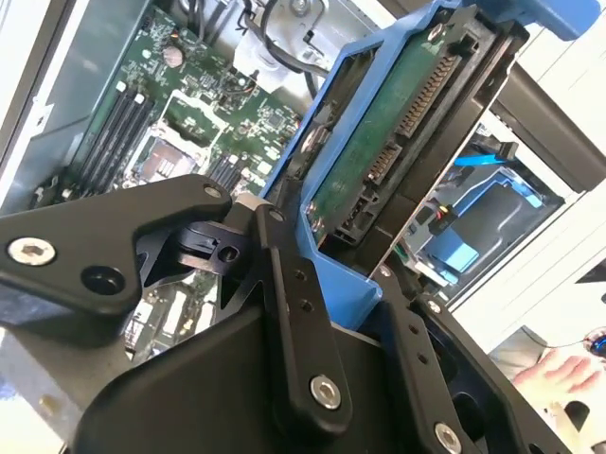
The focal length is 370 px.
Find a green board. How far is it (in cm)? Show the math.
Location: (337, 191)
Edge pixels: (314, 231), (430, 42)
Span in the image = √((430 − 314)² + (231 − 42)²) = 222 px
Actual span ≈ 6.6 cm
Depth = focal length × actual span ÷ span in the image = 370 × 6.6 ÷ 222 = 11.0 cm
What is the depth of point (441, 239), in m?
0.385
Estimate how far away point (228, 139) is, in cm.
43.1
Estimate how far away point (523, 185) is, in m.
0.342
